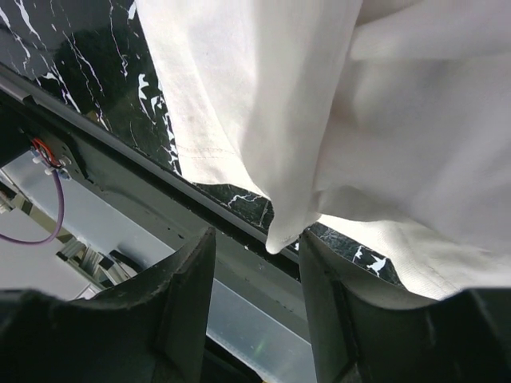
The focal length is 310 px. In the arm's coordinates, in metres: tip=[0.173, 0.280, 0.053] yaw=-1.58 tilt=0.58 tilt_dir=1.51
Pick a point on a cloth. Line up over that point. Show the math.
Cloth: at (357, 112)
Spot straight below the gripper: (299, 180)
Gap right in the picture ≈ 0.027 m
Gap up in the picture ≈ 0.067 m
Picture right, in the arm's axes = (cos(yaw), sin(yaw)) = (cos(-1.58), sin(-1.58)) = (-0.009, -1.000)
Picture up, in the arm's axes = (-sin(yaw), cos(yaw)) = (1.000, -0.009)
Move = gap right * picture right + gap up * picture up = 0.027 * (-0.009, -1.000) + 0.067 * (1.000, -0.009) = (0.067, -0.028) m
Target = tip + move = (0.173, 0.280) + (0.067, -0.028) = (0.240, 0.252) m
Distance to move = sqrt(0.067^2 + (-0.028)^2) = 0.073 m
Lined up before the move (within 0.02 m)? 0.073 >= 0.02, so no
